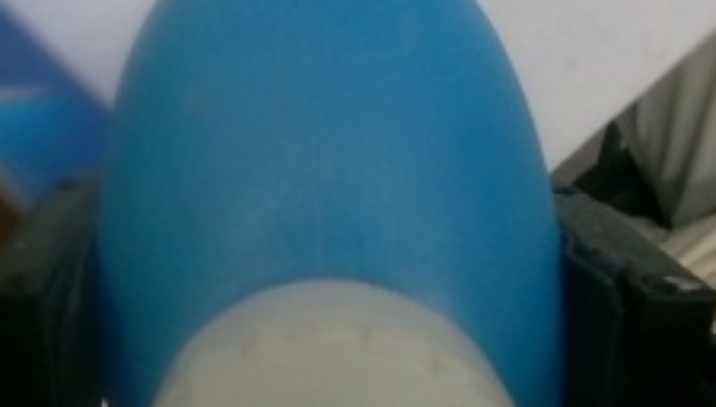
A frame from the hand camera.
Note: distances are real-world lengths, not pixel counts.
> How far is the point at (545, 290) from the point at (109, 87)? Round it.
The 3D distance between the point at (545, 290) and the point at (109, 87) comes to 0.36 m.
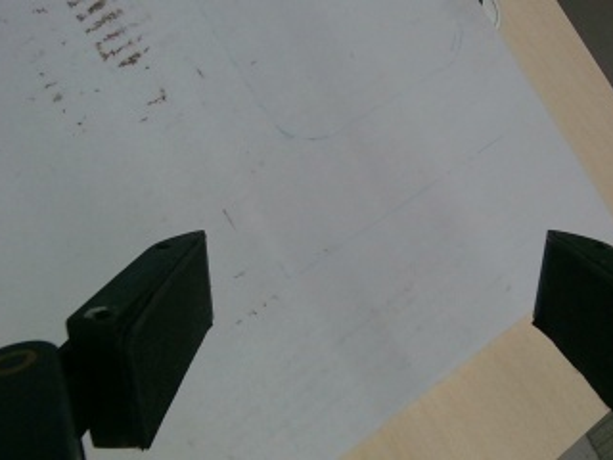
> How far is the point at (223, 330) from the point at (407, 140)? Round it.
The 3D distance between the point at (223, 330) and the point at (407, 140) comes to 0.19 m.
